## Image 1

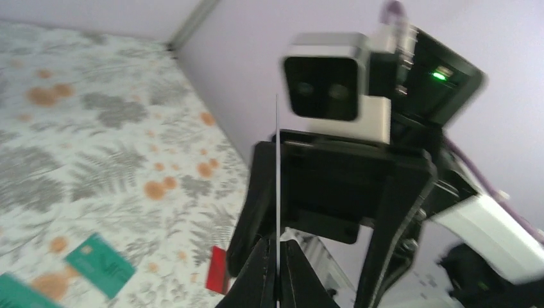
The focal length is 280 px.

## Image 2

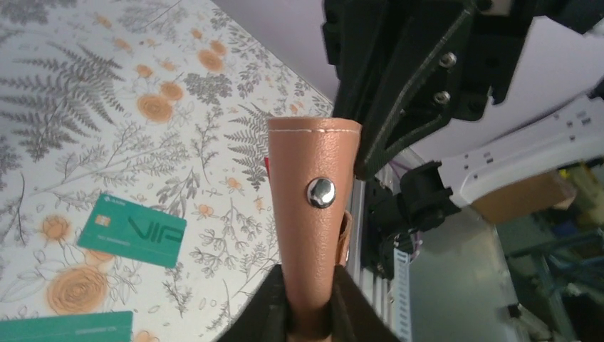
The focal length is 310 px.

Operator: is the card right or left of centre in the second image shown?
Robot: left
